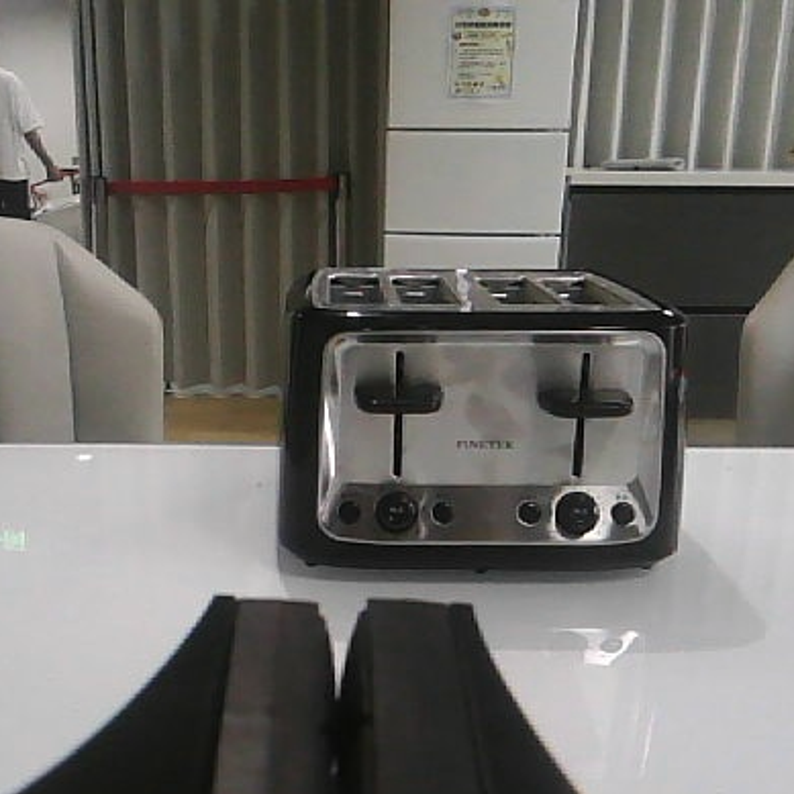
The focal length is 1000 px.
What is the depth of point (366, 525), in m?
0.640
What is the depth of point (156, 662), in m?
0.550
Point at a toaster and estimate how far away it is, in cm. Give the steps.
Location: (482, 419)
Opposite edges: (282, 416), (682, 423)
Size in pixels = sqrt((682 - 282)^2 + (423 - 416)^2) = 400 px
Actual size: about 25.1 cm
Distance from the camera = focal length * actual size / size in pixels = 1000 * 25.1 / 400 = 62.8 cm
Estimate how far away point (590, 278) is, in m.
0.776
